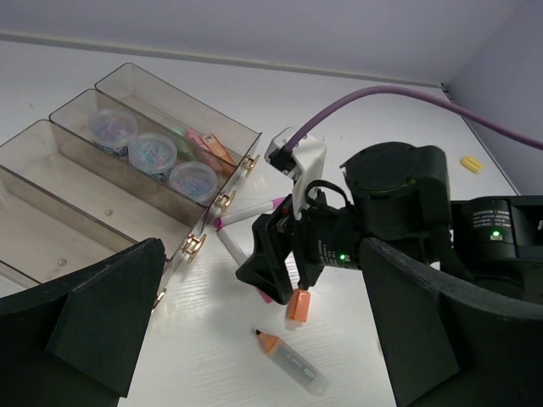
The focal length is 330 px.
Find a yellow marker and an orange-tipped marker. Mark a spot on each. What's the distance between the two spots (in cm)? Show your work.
Yellow marker: pixel (468, 161), depth ≈ 72.9 cm
Orange-tipped marker: pixel (280, 352), depth ≈ 38.6 cm
Difference across the image ≈ 50.4 cm
Depth difference = 72.9 - 38.6 = 34.3 cm
Distance = √(difference across the image² + depth difference²) = √(50.4² + 34.3²) = 61.0 cm
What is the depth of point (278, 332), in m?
0.406
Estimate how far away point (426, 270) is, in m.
0.102
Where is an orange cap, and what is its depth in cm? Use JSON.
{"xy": [299, 304], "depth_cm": 42.0}
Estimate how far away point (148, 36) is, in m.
0.608
